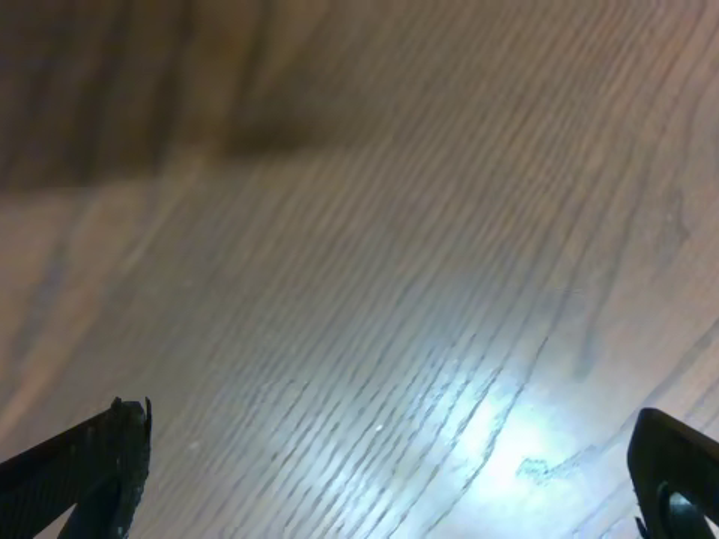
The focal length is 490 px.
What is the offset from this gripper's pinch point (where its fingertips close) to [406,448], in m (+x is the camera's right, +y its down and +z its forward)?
(0.015, 0.041, 0.109)

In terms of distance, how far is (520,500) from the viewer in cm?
21.7

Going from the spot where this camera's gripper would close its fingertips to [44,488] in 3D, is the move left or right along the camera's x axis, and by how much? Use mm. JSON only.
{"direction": "left", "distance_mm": 50}

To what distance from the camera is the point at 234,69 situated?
0.172 m

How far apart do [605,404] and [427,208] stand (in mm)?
125

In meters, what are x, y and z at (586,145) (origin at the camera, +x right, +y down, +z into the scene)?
(0.094, -0.051, 0.195)

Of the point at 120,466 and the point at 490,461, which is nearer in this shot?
the point at 120,466

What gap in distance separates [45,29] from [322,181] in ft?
0.331

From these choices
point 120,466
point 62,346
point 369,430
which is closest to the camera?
point 120,466

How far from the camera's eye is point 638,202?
0.203 metres

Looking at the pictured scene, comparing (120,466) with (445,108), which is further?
(445,108)

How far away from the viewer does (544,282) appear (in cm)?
20.2

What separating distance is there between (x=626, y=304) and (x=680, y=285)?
1.14 inches

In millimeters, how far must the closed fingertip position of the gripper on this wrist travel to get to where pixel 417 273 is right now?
105

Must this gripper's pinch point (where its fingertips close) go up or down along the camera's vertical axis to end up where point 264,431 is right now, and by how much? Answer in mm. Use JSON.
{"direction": "down", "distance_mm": 30}

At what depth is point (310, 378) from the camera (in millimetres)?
193

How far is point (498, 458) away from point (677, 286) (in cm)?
11.3

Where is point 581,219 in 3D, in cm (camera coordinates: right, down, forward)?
(9.4, -2.1, 20.0)

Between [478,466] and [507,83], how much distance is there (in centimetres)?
16.2

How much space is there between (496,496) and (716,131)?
0.190 metres

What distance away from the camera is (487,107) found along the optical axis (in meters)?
0.187

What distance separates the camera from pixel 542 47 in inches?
7.34

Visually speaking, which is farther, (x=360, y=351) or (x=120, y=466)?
(x=360, y=351)

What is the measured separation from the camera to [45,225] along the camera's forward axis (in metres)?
0.171

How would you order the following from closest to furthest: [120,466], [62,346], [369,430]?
[120,466], [62,346], [369,430]

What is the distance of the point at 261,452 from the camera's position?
0.195 m

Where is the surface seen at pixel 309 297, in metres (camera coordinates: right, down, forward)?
(-0.019, 0.011, 0.188)
